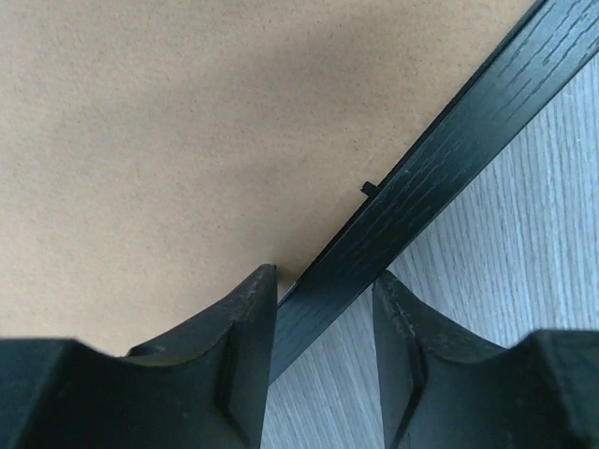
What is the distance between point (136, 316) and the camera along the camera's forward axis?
0.607ft

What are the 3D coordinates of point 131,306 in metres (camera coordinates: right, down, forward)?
(-0.074, 0.036, 0.184)

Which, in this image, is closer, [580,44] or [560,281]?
[580,44]

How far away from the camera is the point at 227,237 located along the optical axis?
15.2 centimetres

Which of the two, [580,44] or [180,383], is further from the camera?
[580,44]

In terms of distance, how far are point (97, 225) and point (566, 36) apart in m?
0.176

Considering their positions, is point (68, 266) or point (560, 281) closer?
point (560, 281)

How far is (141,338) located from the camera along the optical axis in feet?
0.622

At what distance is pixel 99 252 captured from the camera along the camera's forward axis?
17.9cm

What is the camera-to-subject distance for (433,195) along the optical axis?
12.1 cm

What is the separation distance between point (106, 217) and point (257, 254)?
6.8 centimetres

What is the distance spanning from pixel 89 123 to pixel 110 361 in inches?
5.44

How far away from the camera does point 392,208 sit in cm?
12.6

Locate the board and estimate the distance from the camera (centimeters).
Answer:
(168, 122), 14.5 centimeters

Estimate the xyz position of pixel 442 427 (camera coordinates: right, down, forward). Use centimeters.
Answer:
(2.1, 3.0, 5.9)

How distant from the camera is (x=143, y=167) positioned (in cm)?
15.4

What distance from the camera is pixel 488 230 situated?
0.138m
